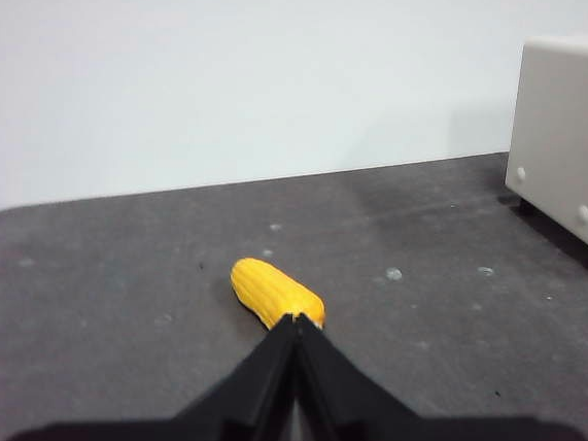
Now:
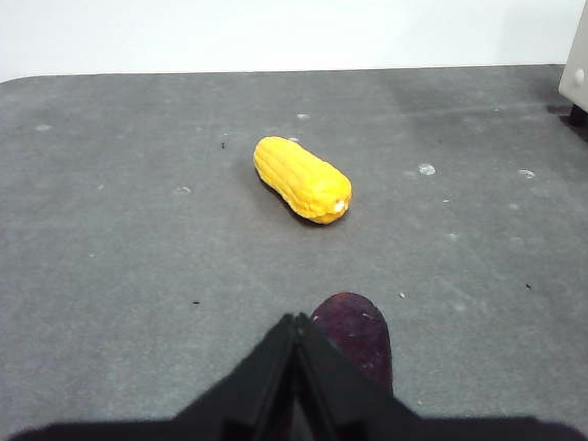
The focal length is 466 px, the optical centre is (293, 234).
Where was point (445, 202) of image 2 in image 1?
[413, 308]
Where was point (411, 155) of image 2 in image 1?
[378, 259]
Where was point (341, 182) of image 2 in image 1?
[314, 304]
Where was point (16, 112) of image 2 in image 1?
[0, 248]
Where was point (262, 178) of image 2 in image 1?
[239, 299]
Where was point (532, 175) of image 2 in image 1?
[491, 272]
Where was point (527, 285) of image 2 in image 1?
[496, 393]
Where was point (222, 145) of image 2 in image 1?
[200, 266]
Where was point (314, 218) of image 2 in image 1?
hidden
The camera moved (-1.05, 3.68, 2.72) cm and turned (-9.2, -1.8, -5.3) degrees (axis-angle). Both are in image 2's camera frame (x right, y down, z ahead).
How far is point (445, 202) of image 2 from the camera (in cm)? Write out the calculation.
In image 1: (413, 308)
Lens distortion: small
With the camera's turn undone = (413, 308) rotated by (9.2, 1.8, 5.3) degrees = (423, 244)
Shift in y = 244 - 202 = 42 px
Pixels from centre = 244 - 234 = 10 px
Depth = (focal length · move down - pixels from centre · move ahead) / shift = (466 · 3.68 - 10 · 2.72) / 42 = (1714.88 - 27.2) / 42 = 1687.68 / 42 = 40.2 cm
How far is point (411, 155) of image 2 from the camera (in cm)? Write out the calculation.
In image 1: (378, 259)
Lens distortion: small
With the camera's turn undone = (378, 259) rotated by (9.2, 1.8, 5.3) degrees = (394, 193)
Shift in y = 193 - 155 = 38 px
Pixels from centre = 193 - 234 = -41 px
Depth = (focal length · move down - pixels from centre · move ahead) / shift = (466 · 3.68 - (-41) · 2.72) / 38 = (1714.88 - (-111.52)) / 38 = 1826.4 / 38 = 48.1 cm
